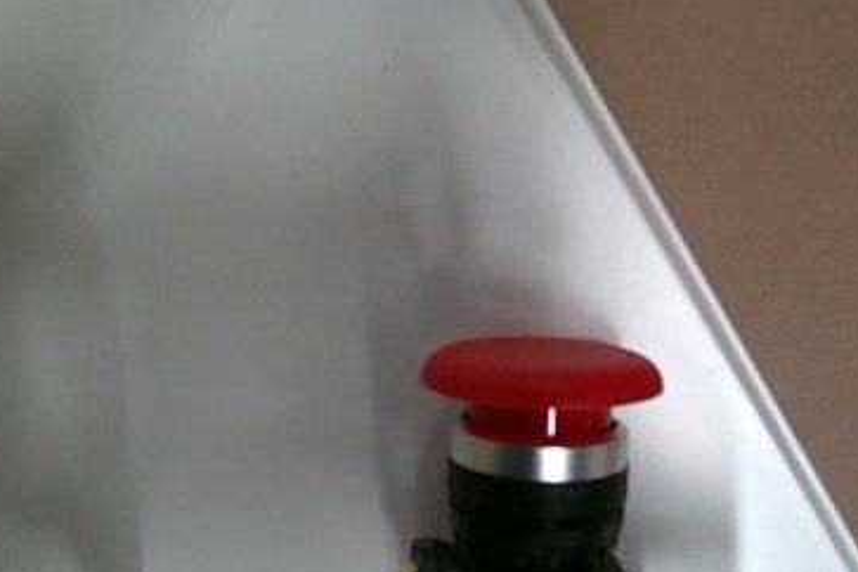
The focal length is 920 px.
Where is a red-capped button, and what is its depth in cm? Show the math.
Pixel: (533, 391)
Edges: (433, 391), (660, 391)
Apparent size = 660 - 433 = 227 px
Actual size ~ 3.6 cm
Depth = focal length * actual size / apparent size = 920 * 3.6 / 227 = 14.6 cm
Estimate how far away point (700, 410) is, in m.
0.167
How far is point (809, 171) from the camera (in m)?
0.199
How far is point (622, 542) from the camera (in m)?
0.166
